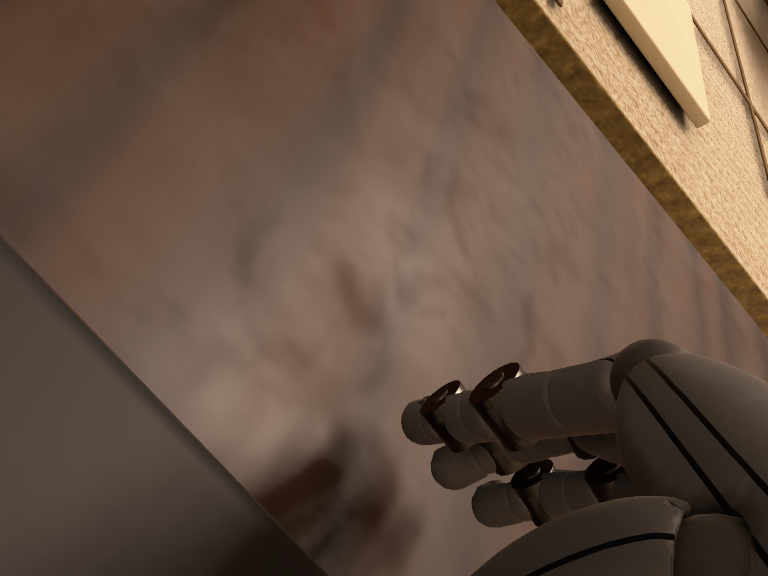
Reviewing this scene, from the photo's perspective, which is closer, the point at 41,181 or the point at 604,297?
the point at 41,181

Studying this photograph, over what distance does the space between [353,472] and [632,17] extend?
62.2 cm

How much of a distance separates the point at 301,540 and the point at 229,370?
0.138ft

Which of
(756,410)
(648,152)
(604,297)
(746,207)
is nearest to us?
(756,410)

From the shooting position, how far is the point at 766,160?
0.977 meters

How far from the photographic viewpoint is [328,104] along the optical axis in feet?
0.789

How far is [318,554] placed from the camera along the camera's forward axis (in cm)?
16.8

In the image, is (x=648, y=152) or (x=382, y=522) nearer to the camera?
(x=382, y=522)

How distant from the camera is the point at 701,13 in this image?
3.642 feet

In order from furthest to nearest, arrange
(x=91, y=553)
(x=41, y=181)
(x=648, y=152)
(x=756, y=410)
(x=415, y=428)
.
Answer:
(x=648, y=152)
(x=415, y=428)
(x=41, y=181)
(x=91, y=553)
(x=756, y=410)

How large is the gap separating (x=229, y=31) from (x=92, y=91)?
0.059 metres

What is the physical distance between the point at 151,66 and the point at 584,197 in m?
0.243

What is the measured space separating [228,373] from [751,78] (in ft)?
4.234

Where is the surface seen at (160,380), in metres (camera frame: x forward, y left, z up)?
(0.156, 0.048, -0.020)

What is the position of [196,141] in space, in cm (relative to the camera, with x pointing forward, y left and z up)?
(19.1, 4.9, 3.8)

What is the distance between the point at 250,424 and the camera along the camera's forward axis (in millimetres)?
169

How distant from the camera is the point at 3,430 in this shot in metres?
0.113

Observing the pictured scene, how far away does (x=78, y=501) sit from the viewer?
0.117 metres

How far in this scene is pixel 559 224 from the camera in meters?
0.336

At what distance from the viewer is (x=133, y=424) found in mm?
128

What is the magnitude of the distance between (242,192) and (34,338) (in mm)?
84

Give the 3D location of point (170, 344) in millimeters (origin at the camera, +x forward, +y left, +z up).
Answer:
(162, 47, -12)
